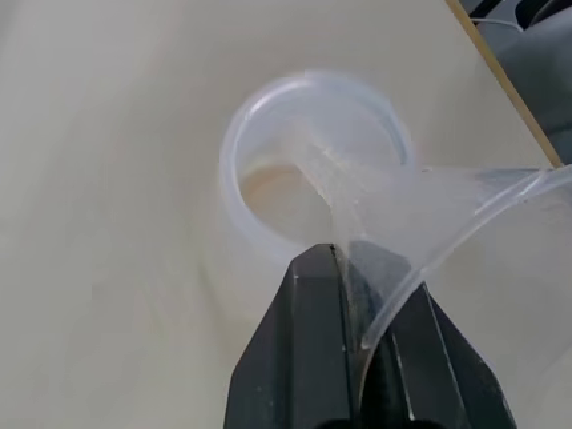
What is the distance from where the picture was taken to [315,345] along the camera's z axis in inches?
2.51

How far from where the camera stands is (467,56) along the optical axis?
275 millimetres

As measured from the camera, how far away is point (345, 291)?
74 millimetres

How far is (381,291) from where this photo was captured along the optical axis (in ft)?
0.236

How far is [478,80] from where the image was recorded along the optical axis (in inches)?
10.71

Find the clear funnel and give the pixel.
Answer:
(515,232)

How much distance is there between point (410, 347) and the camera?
0.064 meters

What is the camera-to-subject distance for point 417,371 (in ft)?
0.203

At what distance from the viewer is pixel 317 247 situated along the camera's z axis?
0.088m
